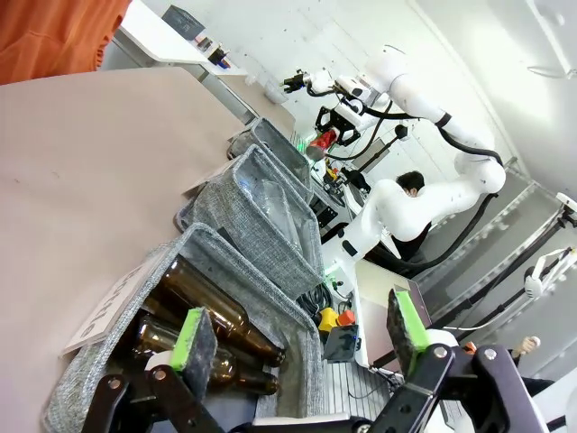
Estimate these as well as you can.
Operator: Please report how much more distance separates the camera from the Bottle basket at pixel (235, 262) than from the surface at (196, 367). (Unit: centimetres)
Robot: Approximately 29cm.
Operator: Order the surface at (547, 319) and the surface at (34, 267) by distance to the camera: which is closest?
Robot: The surface at (34, 267).
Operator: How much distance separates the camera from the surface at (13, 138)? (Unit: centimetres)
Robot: Approximately 29cm.
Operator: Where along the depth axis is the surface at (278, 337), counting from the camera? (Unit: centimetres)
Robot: Approximately 43cm.
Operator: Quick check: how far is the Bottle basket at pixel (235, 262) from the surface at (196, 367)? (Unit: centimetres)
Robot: Approximately 29cm.
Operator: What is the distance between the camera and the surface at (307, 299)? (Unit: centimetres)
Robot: Approximately 88cm.
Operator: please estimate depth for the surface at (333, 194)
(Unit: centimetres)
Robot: Approximately 214cm.
